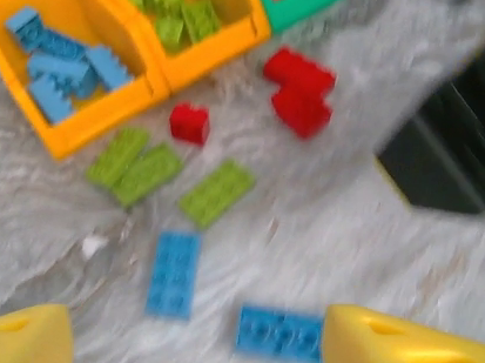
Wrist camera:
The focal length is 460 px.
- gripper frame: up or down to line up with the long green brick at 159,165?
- It's down in the gripper's frame.
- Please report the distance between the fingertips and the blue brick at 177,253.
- The gap is 262 millimetres.
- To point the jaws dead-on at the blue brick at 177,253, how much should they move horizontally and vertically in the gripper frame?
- Move 13 millimetres left and 146 millimetres down.
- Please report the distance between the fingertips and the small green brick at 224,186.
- The gap is 295 millimetres.
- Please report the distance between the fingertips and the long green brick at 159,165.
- The gap is 318 millimetres.
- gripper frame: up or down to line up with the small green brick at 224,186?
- It's down.
